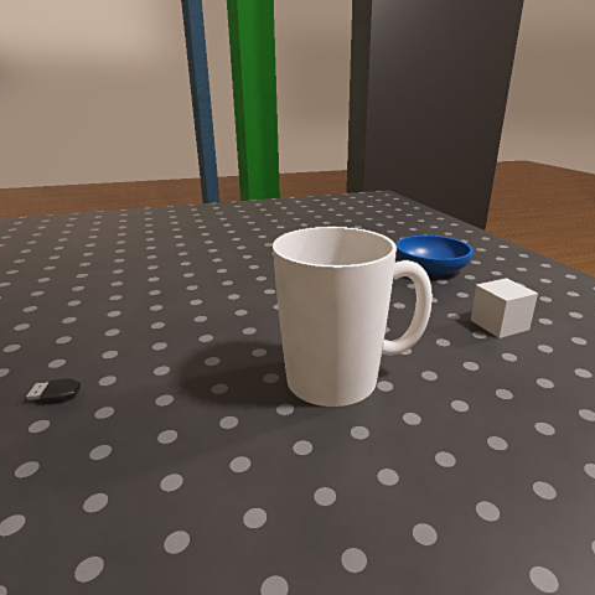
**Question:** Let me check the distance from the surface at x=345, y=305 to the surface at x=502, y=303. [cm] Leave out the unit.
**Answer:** 16.9

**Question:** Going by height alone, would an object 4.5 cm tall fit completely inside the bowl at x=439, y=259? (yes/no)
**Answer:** No.

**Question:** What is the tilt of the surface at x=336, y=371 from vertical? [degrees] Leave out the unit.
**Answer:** 4

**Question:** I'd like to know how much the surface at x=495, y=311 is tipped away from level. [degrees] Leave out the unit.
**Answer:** 90

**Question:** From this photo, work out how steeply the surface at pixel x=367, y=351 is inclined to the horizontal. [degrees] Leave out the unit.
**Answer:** 86

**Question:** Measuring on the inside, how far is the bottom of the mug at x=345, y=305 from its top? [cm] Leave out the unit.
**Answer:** 9.6

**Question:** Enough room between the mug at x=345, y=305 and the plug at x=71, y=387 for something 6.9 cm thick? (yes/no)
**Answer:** Yes.

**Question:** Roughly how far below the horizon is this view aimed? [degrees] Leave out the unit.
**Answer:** 25

